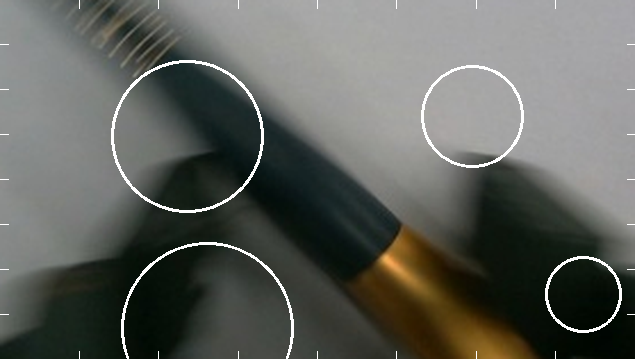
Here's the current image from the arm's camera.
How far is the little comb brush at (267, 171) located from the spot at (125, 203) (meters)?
0.037m
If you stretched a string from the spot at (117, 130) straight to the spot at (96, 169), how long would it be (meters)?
0.010m
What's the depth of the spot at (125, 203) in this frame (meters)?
0.106m
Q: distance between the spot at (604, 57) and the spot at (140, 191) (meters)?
0.104m
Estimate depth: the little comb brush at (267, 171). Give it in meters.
0.089m
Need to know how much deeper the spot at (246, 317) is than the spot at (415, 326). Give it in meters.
0.028m
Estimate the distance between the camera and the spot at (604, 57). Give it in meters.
0.108m
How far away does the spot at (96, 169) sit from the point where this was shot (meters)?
0.105m
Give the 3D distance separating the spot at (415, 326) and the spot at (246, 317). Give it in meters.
0.042m
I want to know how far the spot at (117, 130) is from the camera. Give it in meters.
0.105m
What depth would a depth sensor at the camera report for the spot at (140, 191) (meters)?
0.106m
